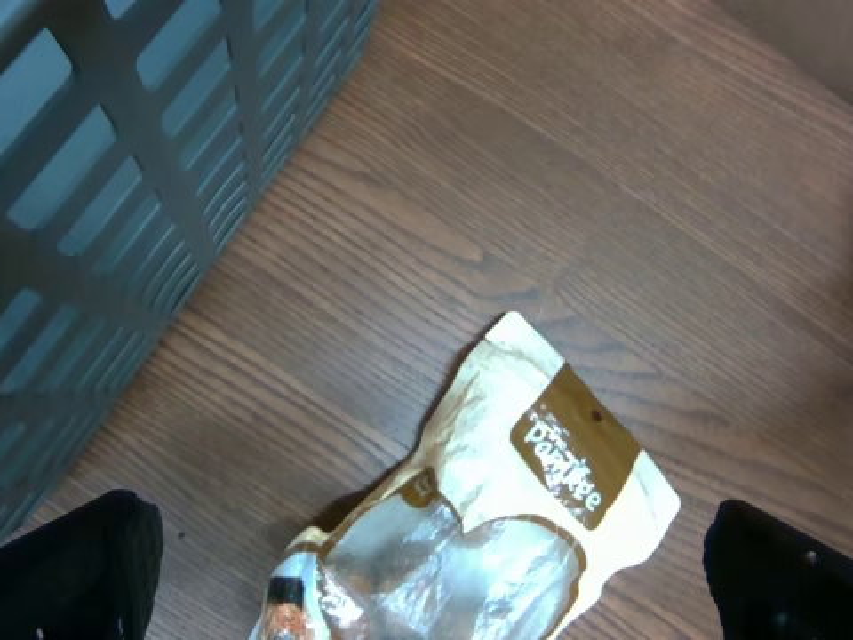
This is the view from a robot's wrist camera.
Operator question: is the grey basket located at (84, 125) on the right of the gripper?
No.

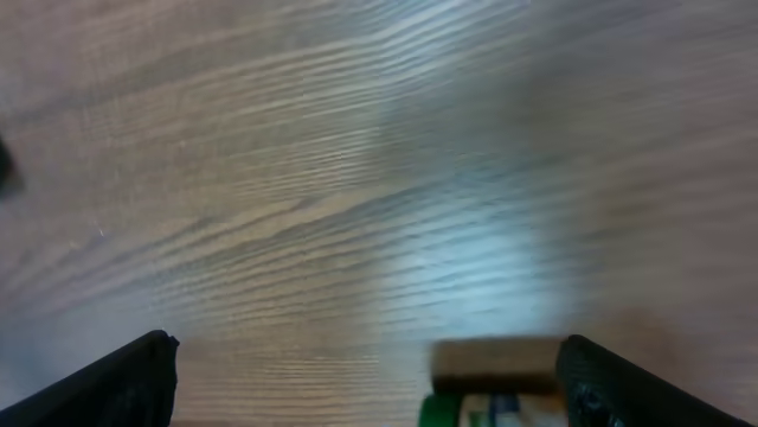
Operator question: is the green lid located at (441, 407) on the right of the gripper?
Yes.

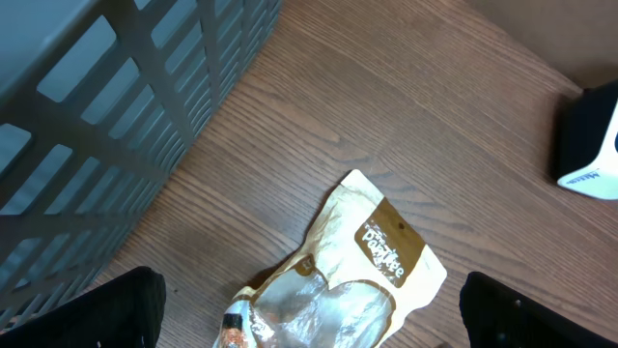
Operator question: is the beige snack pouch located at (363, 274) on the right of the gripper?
Yes.

